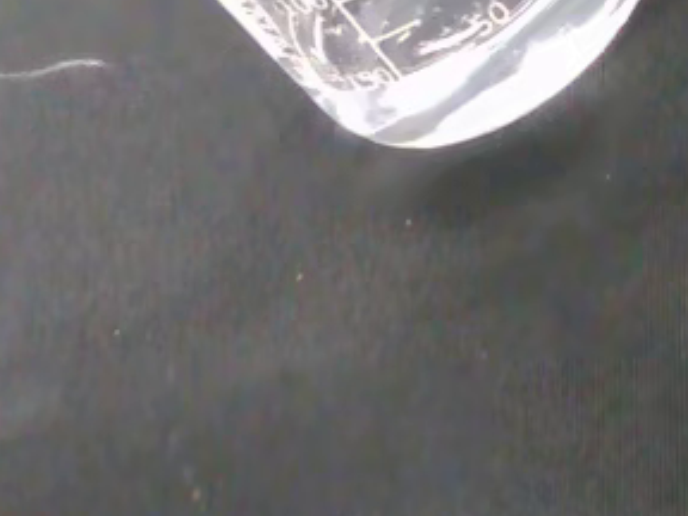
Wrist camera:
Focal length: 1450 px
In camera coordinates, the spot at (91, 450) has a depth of 24 centimeters.
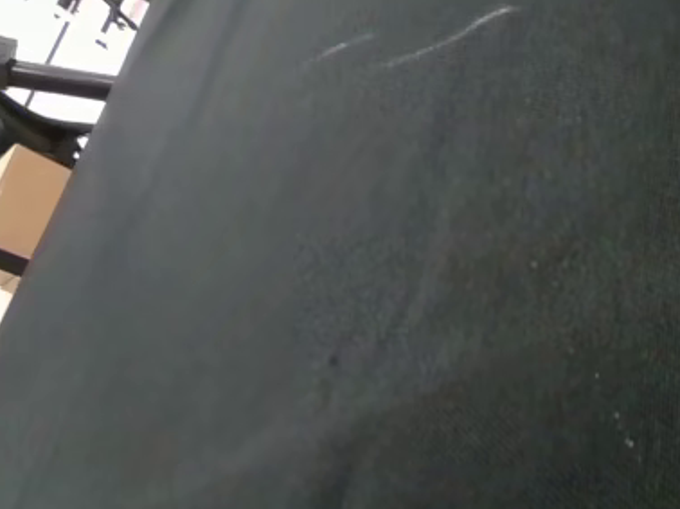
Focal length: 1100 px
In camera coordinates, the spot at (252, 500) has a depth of 23 centimeters.
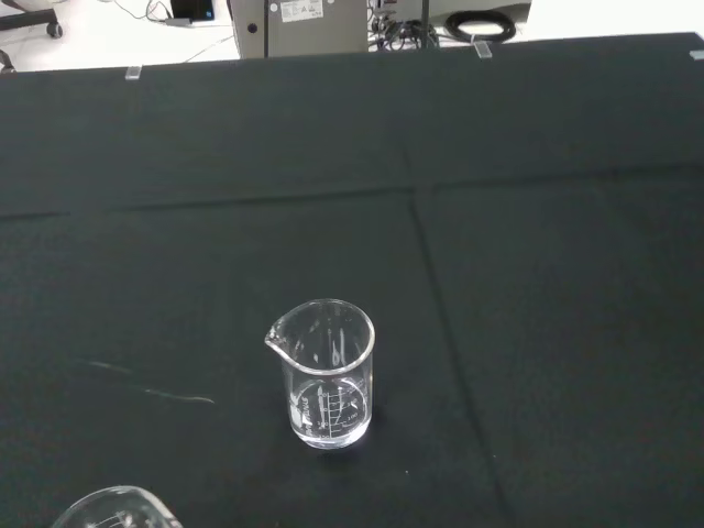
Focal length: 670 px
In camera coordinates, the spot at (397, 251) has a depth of 67 centimeters.
